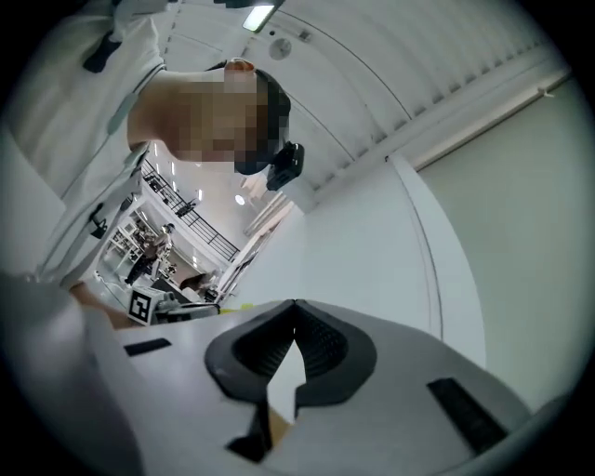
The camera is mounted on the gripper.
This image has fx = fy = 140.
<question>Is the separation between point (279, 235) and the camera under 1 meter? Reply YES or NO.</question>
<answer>NO.</answer>
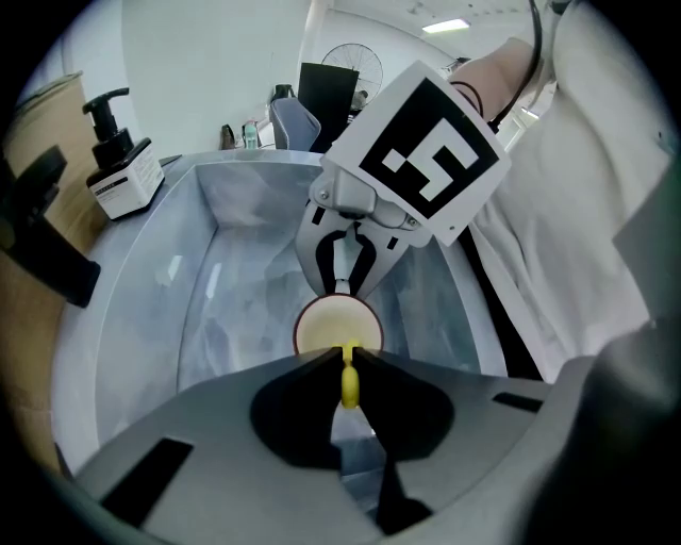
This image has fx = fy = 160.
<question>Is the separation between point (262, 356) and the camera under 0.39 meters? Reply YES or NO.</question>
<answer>YES.</answer>
